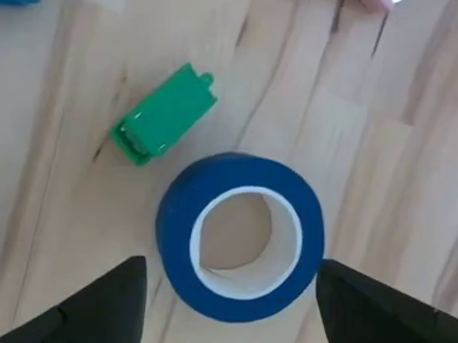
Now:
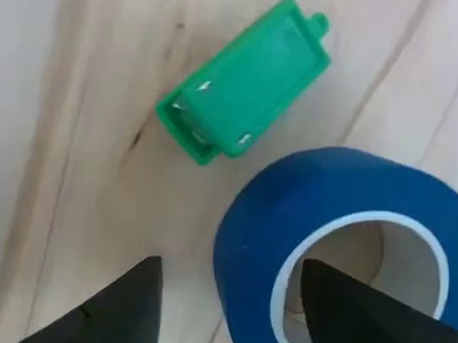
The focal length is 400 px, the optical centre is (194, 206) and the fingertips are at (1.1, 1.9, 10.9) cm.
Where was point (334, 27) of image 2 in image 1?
[218, 80]
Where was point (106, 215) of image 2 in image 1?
[78, 205]
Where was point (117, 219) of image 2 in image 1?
[86, 207]
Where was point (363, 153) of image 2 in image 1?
[245, 156]
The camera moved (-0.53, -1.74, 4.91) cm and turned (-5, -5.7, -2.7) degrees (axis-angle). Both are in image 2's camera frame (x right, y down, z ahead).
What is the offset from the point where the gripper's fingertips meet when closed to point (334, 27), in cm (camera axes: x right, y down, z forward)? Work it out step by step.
In image 1: (218, 80)
Lens distortion: small
With the camera's turn undone = (218, 80) rotated by (5, 5.7, 2.7) degrees = (267, 41)
Parallax in x = 267 − 334 = -67 px
Pixels from centre = 267 − 194 = 73 px
Depth = (focal length × move right − pixels from centre × move ahead) ÷ parallax = (400 × (-0.53) − 73 × 4.91) ÷ (-67) = (-212 − 358.43) ÷ (-67) = -570.43 ÷ (-67) = 8.5 cm
Right of the camera = (x − centre x) × depth ÷ focal length = (334 − 194) × 8.5 ÷ 400 = 3.0 cm
Down from the camera = (y − centre y) × depth ÷ focal length = (27 − 206) × 8.5 ÷ 400 = -3.8 cm
From the fingertips = (right, down, depth) − fingertips = (3.0, -3.8, 8.5) − (1.1, 1.9, 10.9) = (1.9, -5.7, -2.4) cm
If I closed now, would that point be between the fingertips? no
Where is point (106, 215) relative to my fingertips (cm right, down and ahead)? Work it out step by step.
In image 1: (78, 205)
Lens distortion: small
With the camera's turn undone = (78, 205) rotated by (5, 5.7, 2.7) degrees = (121, 166)
Parallax in y = 166 − 215 = -49 px
Pixels from centre = 166 − 206 = -40 px
Depth = (focal length × move down − pixels from centre × move ahead) ÷ parallax = (400 × (-1.74) − (-40) × 4.91) ÷ (-49) = (-696 − (-196.4)) ÷ (-49) = -499.6 ÷ (-49) = 10.2 cm
Right of the camera = (x − centre x) × depth ÷ focal length = (106 − 194) × 10.2 ÷ 400 = -2.2 cm
Down from the camera = (y − centre y) × depth ÷ focal length = (215 − 206) × 10.2 ÷ 400 = 0.2 cm
From the fingertips = (right, down, depth) − fingertips = (-2.2, 0.2, 10.2) − (1.1, 1.9, 10.9) = (-3.3, -1.7, -0.7) cm
If I closed now, would that point be between the fingertips? maybe
